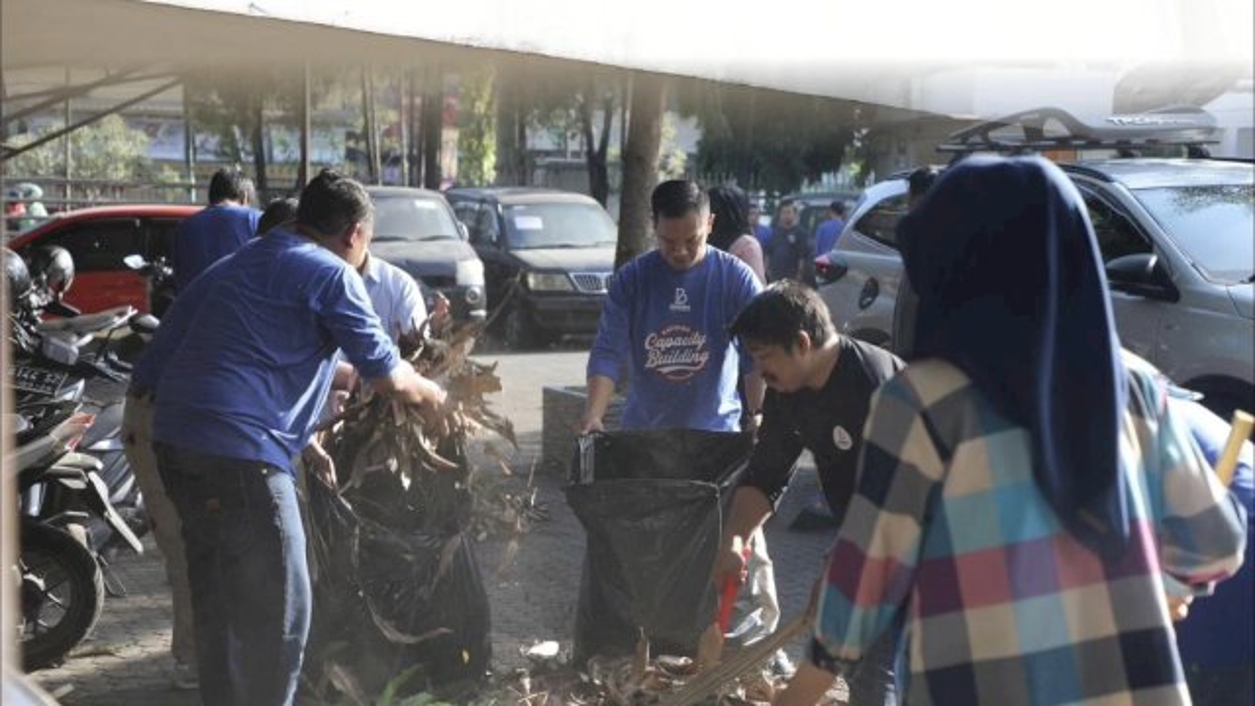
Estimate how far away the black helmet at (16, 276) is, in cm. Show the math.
Opposite edges: (8, 249), (17, 305)
Real size ≈ 29.0 cm
Size in the image = √((17 − 8)² + (305 − 249)²) = 57 px
Focal length ≈ 1560 px
Distance from the camera = focal length × real size ÷ size in the image = 1560 × 29.0 ÷ 57 = 793.7 cm
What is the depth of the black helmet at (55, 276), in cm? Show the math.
Opposite edges: (52, 244), (52, 302)
Real size ≈ 36.5 cm
Size in the image = 302 − 244 = 58 px
Distance from the camera = focal length × real size ÷ size in the image = 1560 × 36.5 ÷ 58 = 981.7 cm
